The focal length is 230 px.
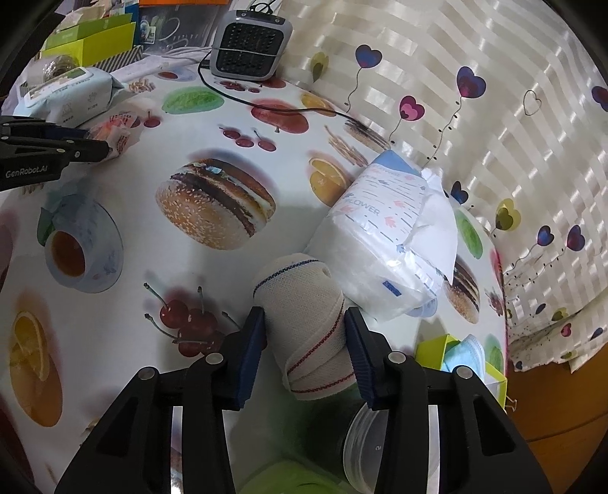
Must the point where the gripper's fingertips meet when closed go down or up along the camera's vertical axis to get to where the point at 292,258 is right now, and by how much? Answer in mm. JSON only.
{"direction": "up", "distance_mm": 35}

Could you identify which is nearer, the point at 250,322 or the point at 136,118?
the point at 250,322

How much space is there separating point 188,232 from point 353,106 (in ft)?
1.24

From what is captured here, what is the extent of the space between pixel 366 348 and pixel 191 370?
0.07 meters

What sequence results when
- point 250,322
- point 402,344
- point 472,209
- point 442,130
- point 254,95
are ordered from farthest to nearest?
point 472,209, point 442,130, point 254,95, point 402,344, point 250,322

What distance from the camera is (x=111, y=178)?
0.14m

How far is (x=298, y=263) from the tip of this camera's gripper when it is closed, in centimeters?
3.4

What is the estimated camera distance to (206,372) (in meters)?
0.07

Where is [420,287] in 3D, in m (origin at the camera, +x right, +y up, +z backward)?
(0.073, -0.020, -0.131)

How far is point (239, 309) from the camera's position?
14.0 cm

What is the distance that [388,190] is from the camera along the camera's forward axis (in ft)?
0.49

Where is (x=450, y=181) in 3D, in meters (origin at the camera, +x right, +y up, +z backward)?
(0.303, 0.150, -0.391)

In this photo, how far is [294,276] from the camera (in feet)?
0.38

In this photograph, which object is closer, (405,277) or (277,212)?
(405,277)

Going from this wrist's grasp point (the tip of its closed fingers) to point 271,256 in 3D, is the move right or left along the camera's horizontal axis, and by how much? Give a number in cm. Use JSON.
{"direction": "left", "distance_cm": 2.4}

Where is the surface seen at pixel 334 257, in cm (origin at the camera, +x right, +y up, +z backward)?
(2.1, -0.2, -15.1)

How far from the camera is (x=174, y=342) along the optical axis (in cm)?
11.4

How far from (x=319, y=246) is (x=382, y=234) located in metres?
0.04

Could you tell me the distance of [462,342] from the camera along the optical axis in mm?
149

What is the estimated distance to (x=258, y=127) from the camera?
0.24m

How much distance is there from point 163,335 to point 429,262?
0.17 meters

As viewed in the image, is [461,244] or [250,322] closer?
[250,322]

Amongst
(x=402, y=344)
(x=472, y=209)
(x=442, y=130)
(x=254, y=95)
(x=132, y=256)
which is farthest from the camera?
(x=472, y=209)

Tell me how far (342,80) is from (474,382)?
0.46 metres

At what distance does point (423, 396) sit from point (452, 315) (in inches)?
8.42

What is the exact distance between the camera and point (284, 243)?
0.580ft

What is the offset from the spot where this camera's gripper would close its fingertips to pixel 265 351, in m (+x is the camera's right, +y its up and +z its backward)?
(-0.024, -0.023, -0.004)
